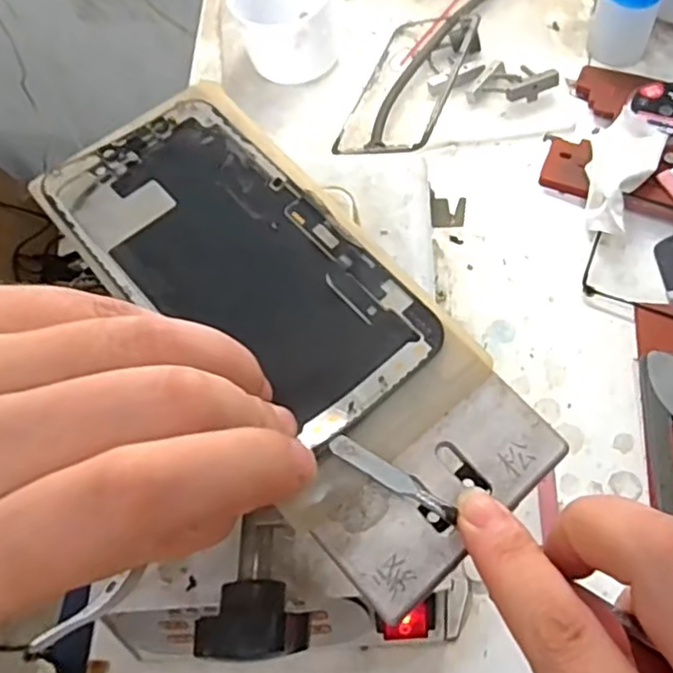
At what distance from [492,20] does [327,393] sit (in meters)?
0.384

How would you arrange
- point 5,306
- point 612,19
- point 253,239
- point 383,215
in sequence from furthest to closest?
1. point 612,19
2. point 383,215
3. point 253,239
4. point 5,306

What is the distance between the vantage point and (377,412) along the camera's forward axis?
0.679 ft

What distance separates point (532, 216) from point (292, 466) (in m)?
0.308

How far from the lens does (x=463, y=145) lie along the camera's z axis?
43.7 cm

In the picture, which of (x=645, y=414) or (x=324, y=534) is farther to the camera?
(x=645, y=414)

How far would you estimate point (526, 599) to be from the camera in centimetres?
15.7

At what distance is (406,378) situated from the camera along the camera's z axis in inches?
8.25

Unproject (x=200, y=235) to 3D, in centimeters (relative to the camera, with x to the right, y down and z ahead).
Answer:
(-4.6, -3.6, 24.7)

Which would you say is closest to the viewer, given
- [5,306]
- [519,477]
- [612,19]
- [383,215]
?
[5,306]

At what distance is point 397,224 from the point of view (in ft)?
1.044

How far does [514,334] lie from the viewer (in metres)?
0.376

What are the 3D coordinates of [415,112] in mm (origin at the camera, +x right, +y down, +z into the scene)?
(56, -155, 448)

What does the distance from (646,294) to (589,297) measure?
0.035m

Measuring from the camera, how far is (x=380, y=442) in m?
0.203

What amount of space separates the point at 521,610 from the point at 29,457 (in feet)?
0.373

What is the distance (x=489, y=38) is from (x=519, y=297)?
20.8 centimetres

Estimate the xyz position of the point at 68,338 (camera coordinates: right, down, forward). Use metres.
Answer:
(-0.056, 0.000, 0.155)

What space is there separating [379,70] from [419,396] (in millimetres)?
327

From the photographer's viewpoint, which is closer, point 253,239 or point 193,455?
point 193,455

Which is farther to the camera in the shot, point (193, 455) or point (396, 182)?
point (396, 182)

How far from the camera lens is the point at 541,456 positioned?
0.640 feet

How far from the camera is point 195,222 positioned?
24.9 centimetres
